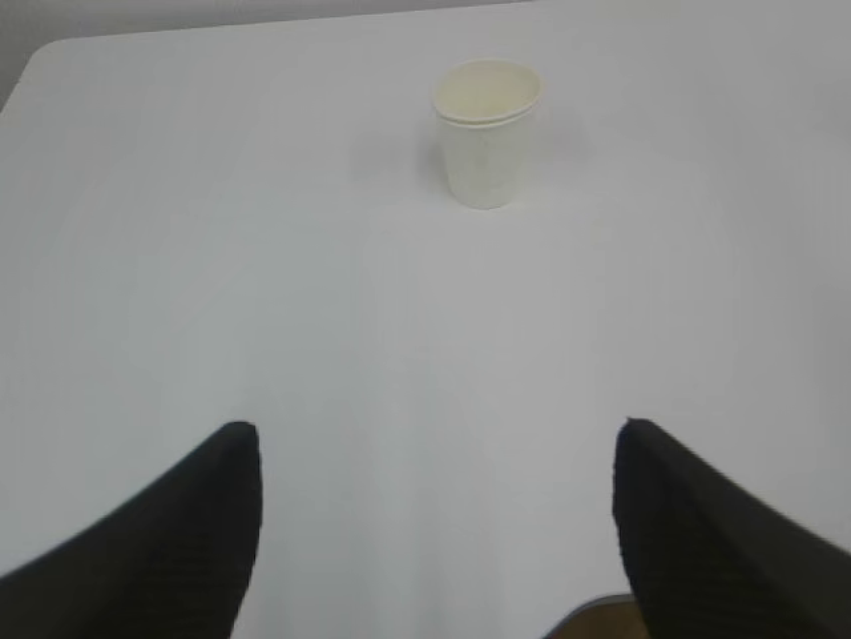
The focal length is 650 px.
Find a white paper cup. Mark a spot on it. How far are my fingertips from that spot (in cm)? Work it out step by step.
Where the fingertips would meet: at (437, 470), depth ≈ 12.0 cm
White paper cup: at (486, 99), depth ≈ 47.8 cm
Ahead = object depth - fingertip depth = 47.8 - 12.0 = 35.8 cm
Right of the fingertips ≈ 4.2 cm
Down from the fingertips ≈ -17.6 cm
Straight-line distance = sqrt(ahead^2 + right^2 + down^2) = sqrt(35.8^2 + 4.2^2 + (-17.6)^2) = 40.1 cm
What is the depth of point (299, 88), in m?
0.59
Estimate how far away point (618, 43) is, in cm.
60.8
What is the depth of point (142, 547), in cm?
7.9
